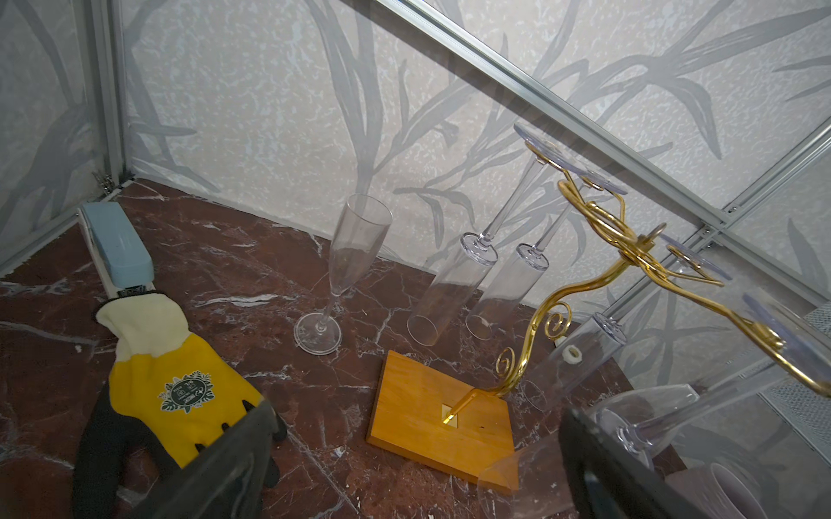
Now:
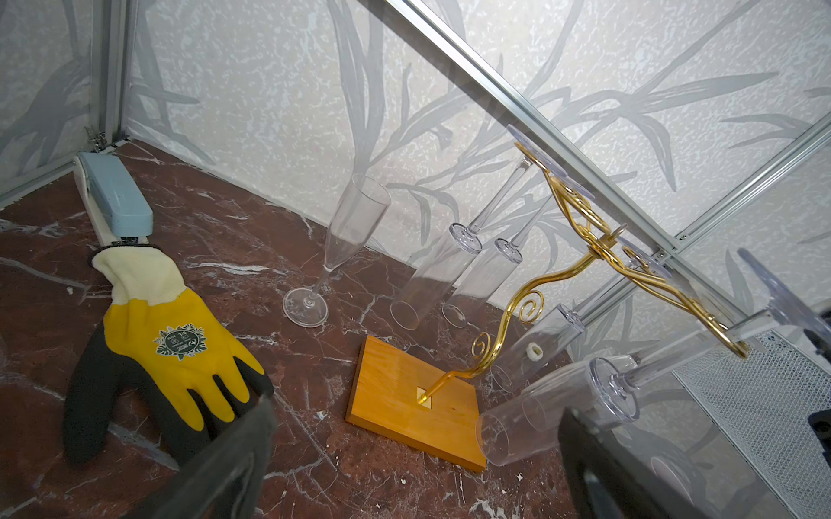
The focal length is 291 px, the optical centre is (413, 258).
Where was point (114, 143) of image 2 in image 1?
[121, 184]
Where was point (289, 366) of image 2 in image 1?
[303, 401]
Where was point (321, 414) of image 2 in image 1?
[339, 451]
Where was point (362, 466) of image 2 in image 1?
[385, 504]
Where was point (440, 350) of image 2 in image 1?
[464, 362]
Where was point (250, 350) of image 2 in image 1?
[261, 389]
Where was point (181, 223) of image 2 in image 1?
[187, 260]
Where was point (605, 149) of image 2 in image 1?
[633, 122]
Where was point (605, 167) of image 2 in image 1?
[635, 142]
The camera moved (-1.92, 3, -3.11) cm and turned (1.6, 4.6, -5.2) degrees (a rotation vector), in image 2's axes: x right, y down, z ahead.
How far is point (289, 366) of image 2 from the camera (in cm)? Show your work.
Match in image 1: (303, 401)
Lens distortion: small, but non-square pixels can throw off triangulation
Estimated depth: about 36.3 cm
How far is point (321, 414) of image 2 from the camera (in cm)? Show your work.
Match in image 1: (339, 451)
Lens distortion: small, but non-square pixels can throw off triangulation
Estimated depth: about 34.6 cm
